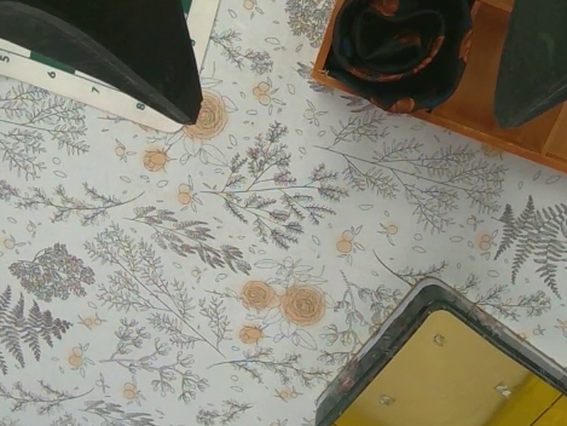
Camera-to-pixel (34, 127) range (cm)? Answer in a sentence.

Pixel (34, 127) has a depth from the camera of 44.1 cm.

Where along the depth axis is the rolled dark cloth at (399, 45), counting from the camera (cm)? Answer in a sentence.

Measured from the camera, the rolled dark cloth at (399, 45) is 33.2 cm away.

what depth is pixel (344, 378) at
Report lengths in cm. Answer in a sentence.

From the viewpoint of this photo, pixel (344, 378) is 45.7 cm away.

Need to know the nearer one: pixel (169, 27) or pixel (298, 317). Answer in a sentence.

Of the two, pixel (169, 27) and pixel (298, 317), the one nearest the camera is pixel (169, 27).

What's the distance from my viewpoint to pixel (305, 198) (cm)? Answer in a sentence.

In camera coordinates, pixel (305, 198) has a depth of 42.9 cm.

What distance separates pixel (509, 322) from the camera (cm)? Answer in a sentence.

The camera sees pixel (509, 322) at a depth of 43.9 cm.

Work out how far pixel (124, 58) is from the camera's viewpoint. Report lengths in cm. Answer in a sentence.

From the viewpoint of this photo, pixel (124, 58) is 10.0 cm away.

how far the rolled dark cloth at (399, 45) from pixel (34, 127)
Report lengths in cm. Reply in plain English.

Straight-line distance, the rolled dark cloth at (399, 45) to pixel (34, 127): 30.2 cm.

